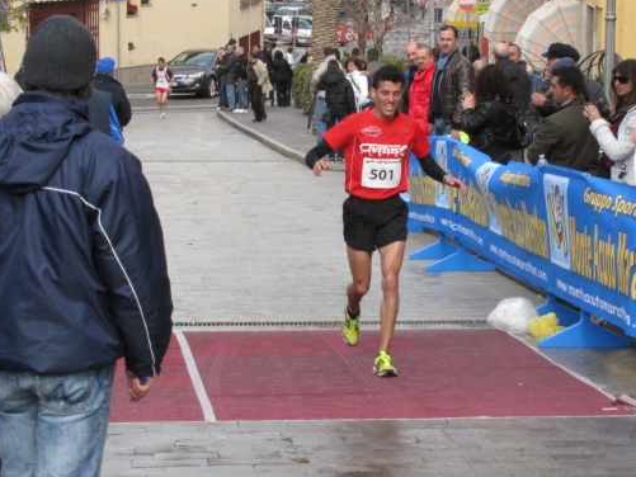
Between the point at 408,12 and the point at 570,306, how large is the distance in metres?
58.6

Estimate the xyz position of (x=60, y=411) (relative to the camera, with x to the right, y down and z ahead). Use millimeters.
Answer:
(-753, 506, 4065)

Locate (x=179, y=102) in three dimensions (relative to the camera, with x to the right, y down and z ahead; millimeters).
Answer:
(-4701, -4645, 46600)

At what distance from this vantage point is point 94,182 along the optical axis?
13.1ft

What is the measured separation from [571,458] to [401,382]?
6.09 ft

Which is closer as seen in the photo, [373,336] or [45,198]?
[45,198]

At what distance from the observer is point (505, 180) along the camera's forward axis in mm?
11079

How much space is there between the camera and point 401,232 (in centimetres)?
865

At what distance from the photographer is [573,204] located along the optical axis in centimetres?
942

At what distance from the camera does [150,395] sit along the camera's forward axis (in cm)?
792

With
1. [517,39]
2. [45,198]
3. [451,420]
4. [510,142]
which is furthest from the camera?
[517,39]

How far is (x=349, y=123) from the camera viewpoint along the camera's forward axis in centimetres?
872

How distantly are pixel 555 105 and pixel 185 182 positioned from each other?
431 inches

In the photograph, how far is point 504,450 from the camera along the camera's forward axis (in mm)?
6705

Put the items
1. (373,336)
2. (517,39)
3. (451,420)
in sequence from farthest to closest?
(517,39), (373,336), (451,420)

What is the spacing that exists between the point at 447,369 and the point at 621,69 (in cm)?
233

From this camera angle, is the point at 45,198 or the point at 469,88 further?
the point at 469,88

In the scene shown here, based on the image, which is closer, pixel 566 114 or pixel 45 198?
pixel 45 198

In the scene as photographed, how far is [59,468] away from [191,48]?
2026 inches

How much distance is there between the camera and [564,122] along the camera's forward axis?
1004 cm

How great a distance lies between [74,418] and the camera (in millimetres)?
4079

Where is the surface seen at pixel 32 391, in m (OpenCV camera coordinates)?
(-0.84, 0.45, 4.07)

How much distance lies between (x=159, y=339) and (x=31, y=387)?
0.39 metres
